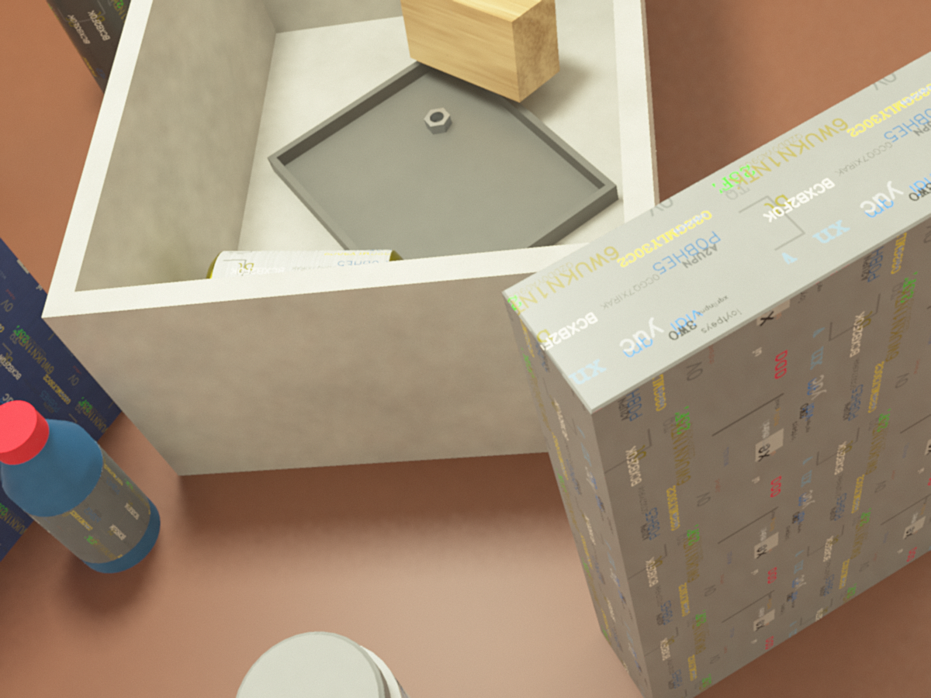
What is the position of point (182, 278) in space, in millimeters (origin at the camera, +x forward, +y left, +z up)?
(713, 171, 43)

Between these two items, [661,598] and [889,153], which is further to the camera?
[661,598]

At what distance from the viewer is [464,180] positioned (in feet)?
2.61

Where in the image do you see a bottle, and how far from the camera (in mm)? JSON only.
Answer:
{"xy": [74, 489], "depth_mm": 618}

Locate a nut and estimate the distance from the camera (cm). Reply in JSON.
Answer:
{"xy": [436, 117], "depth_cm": 82.9}

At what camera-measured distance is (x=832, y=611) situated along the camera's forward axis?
59.4cm

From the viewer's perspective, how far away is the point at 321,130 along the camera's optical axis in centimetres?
83.7

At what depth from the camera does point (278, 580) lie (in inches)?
26.18

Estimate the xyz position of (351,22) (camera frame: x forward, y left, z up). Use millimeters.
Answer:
(912, 89, 253)

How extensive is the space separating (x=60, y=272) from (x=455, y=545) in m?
0.26

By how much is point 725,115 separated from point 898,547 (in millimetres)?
336

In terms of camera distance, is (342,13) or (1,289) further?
(342,13)

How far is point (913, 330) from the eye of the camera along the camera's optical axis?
0.40 meters

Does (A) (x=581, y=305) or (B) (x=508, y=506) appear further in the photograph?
(B) (x=508, y=506)

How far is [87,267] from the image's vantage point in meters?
0.60

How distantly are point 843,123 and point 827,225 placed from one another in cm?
4.2

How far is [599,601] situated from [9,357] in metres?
0.35

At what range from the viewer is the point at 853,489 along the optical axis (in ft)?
1.58

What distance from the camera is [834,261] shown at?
1.136 feet
